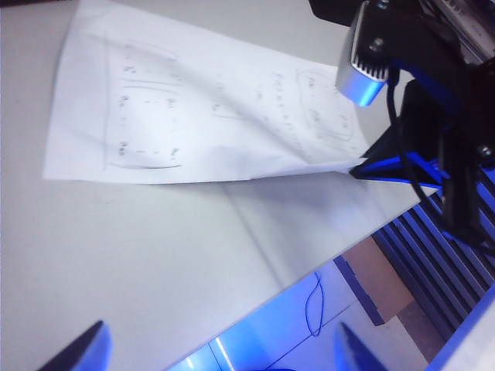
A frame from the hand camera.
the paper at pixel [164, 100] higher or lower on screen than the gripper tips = higher
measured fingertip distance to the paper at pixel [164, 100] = 242 millimetres
